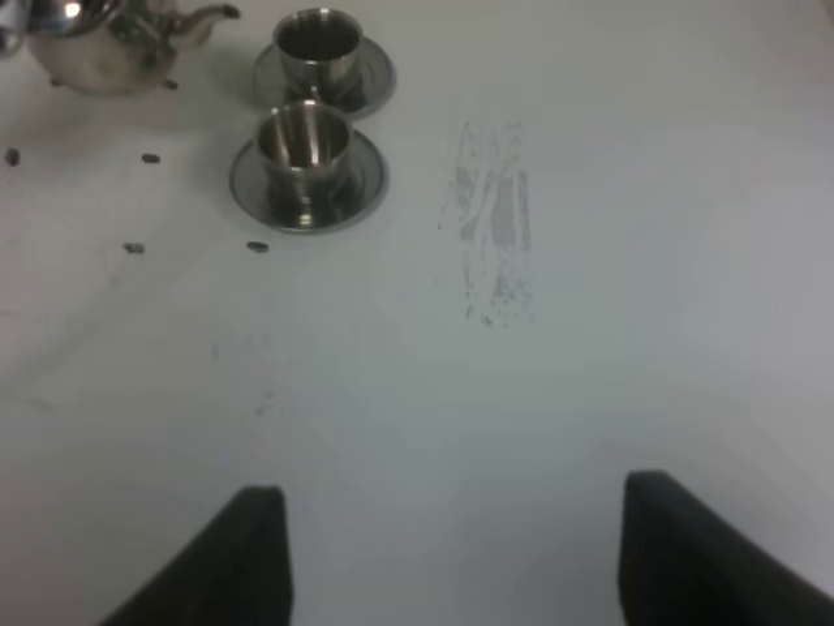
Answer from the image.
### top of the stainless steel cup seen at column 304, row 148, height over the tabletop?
It reaches 4.3 centimetres.

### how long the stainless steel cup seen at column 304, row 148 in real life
Best guess, 7.6 centimetres.

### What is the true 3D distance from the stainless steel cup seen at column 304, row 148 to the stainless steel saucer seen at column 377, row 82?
That's roughly 9.4 centimetres.

